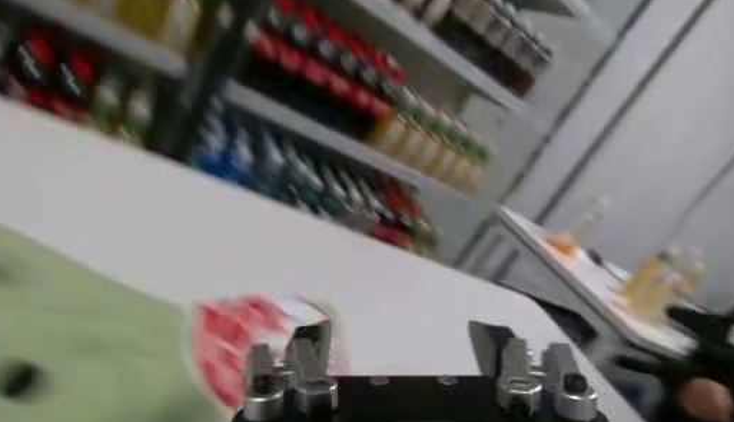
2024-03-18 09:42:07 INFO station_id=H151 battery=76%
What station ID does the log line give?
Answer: The station ID is H151.
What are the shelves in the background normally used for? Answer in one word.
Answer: Storage
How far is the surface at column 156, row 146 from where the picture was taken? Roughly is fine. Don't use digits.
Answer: one thousand one hundred thirteen millimetres
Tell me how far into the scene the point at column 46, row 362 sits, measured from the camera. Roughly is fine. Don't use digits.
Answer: two hundred thirty millimetres
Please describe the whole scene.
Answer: A gripper's jaws are at the bottom of a blurry, tilted view over a white table, with a light green item and a red and white patterned item on it. Behind the table are rows of bottles in several colours. Another white table with some bottles on it is on the right.
